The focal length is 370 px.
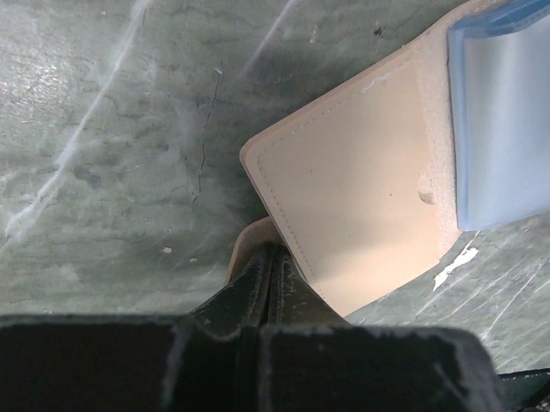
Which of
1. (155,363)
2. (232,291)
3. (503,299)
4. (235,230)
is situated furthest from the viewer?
(503,299)

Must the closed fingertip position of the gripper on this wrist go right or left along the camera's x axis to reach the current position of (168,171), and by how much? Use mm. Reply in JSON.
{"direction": "left", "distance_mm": 34}

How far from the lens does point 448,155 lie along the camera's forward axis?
5.48 inches

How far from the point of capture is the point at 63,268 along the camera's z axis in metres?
0.132

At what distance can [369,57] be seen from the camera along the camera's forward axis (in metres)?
0.116

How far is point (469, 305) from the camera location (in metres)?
0.230

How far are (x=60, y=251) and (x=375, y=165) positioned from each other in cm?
11.0

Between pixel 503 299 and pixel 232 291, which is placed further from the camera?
pixel 503 299

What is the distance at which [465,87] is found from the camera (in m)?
0.121

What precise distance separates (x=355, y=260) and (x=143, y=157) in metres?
0.085

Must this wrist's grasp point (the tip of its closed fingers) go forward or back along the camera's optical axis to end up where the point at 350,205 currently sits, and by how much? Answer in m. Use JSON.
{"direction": "back", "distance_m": 0.024}

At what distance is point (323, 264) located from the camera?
0.138m

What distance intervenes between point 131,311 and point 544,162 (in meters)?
0.176

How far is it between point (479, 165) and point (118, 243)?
5.38 inches

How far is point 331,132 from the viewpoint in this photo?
4.21 inches

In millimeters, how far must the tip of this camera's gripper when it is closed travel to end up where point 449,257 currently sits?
102

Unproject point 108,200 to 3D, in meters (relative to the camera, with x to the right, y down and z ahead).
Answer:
(-0.053, -0.002, 0.121)

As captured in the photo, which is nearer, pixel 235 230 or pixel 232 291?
pixel 232 291

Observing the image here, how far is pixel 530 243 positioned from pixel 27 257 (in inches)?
9.63

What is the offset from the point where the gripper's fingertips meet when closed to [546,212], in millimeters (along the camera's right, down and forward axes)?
(147, -15, 44)

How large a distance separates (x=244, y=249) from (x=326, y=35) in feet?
0.250

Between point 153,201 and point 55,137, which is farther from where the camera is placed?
point 153,201

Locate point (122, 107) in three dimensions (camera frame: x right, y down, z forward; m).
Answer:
(-0.043, -0.028, 0.106)

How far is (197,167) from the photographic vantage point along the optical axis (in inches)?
4.83

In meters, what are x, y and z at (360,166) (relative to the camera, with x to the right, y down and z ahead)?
(0.027, -0.013, 0.118)

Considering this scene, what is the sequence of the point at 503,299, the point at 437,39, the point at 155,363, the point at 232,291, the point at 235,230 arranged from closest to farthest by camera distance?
the point at 155,363 → the point at 232,291 → the point at 437,39 → the point at 235,230 → the point at 503,299

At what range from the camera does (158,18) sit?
9.5 centimetres
